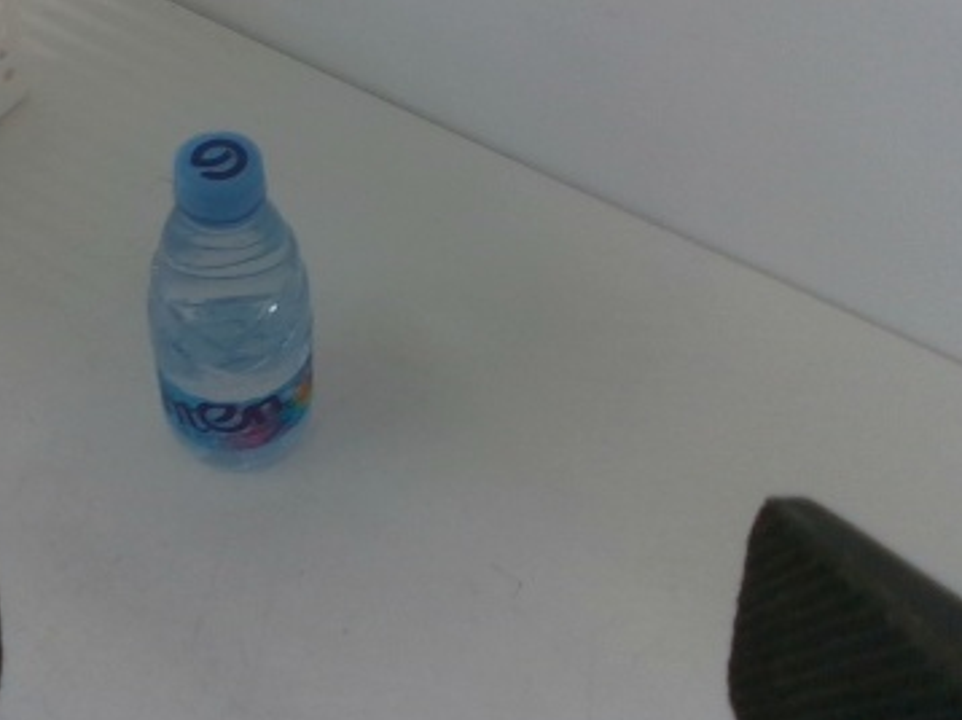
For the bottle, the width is 0.061m.
